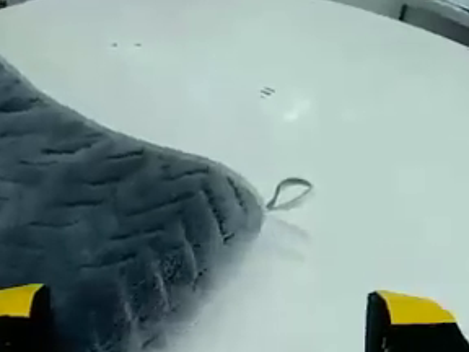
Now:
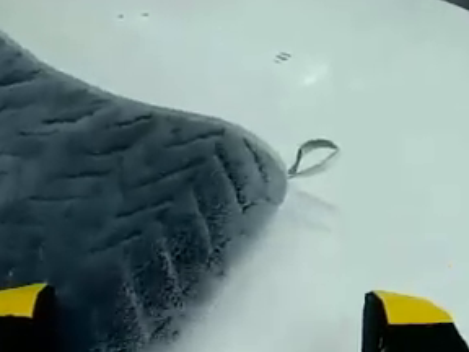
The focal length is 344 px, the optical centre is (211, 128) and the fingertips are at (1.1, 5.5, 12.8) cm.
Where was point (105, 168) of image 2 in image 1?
[99, 198]
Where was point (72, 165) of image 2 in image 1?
[69, 193]
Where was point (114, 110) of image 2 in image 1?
[109, 143]
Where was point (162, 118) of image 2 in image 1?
[152, 154]
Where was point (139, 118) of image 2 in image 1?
[131, 153]
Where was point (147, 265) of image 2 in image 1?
[142, 284]
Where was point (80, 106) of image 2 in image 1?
[77, 138]
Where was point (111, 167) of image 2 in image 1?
[105, 196]
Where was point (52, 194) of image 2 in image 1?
[52, 221]
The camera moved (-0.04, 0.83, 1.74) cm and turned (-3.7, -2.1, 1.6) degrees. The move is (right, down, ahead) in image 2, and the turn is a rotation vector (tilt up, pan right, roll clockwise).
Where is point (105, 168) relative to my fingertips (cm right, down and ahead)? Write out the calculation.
Match in image 1: (99, 198)
Lens distortion: too large to triangulate
Depth by eye ≈ 15.3 cm
Right of the camera ≈ -4.9 cm
Down from the camera ≈ 1.9 cm
From the fingertips = (right, down, depth) - fingertips = (-4.9, 1.9, 15.3) - (1.1, 5.5, 12.8) = (-6.0, -3.6, 2.5) cm
Between the fingers? no
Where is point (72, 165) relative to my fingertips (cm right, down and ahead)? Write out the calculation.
Match in image 1: (69, 193)
Lens distortion: too large to triangulate
Depth by eye ≈ 15.8 cm
Right of the camera ≈ -6.8 cm
Down from the camera ≈ 1.8 cm
From the fingertips = (right, down, depth) - fingertips = (-6.8, 1.8, 15.8) - (1.1, 5.5, 12.8) = (-7.9, -3.7, 3.0) cm
Between the fingers? no
